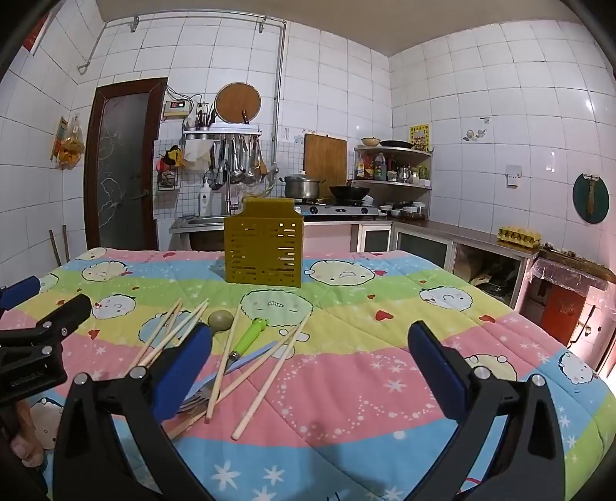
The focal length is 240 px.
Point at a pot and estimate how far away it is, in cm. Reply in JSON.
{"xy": [300, 187], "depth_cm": 154.4}
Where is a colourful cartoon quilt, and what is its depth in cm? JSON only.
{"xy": [349, 420], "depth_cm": 15.9}
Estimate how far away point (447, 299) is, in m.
0.35
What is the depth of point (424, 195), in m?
2.03
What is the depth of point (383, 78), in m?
2.06
